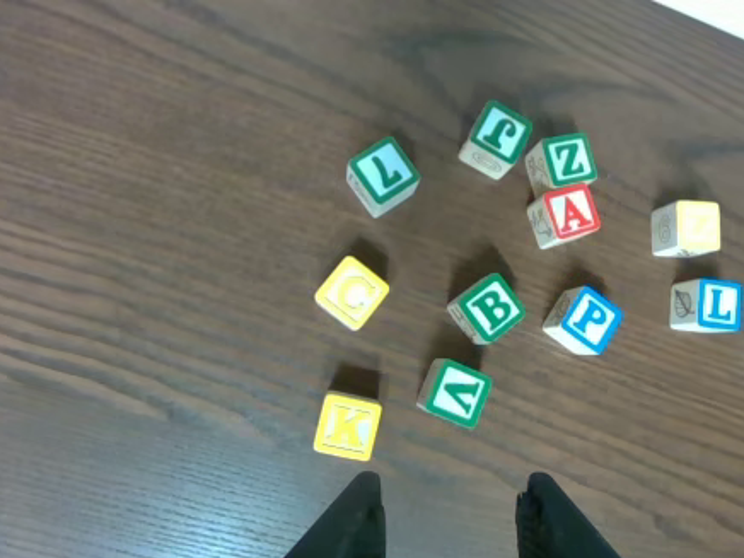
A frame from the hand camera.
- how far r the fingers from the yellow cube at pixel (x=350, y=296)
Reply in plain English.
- From the fingertips, the distance to the yellow cube at pixel (x=350, y=296) comes to 21.1 centimetres.
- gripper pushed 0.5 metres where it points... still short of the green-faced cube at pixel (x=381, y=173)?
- no
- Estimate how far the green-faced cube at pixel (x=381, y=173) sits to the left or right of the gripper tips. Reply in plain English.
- With respect to the gripper tips, the lateral displacement of the green-faced cube at pixel (x=381, y=173) is 3.7 centimetres left.
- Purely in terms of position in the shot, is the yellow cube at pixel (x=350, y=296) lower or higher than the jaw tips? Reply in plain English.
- The yellow cube at pixel (x=350, y=296) is higher in the shot.
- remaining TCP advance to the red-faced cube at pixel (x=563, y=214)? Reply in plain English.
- Measured along the approach axis, the fingertips are short of the red-faced cube at pixel (x=563, y=214) by 24.6 centimetres.
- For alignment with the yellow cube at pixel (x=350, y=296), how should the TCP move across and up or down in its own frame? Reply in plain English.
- The sideways and vertical offset from the gripper's axis to the yellow cube at pixel (x=350, y=296) is 5.2 centimetres left and 5.3 centimetres down.
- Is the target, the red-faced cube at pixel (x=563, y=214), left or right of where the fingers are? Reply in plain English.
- Relative to the gripper, the red-faced cube at pixel (x=563, y=214) is on the right.
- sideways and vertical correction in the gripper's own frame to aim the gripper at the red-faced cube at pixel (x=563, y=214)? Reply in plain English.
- The sideways and vertical offset from the gripper's axis to the red-faced cube at pixel (x=563, y=214) is 6.8 centimetres right and 2.2 centimetres down.
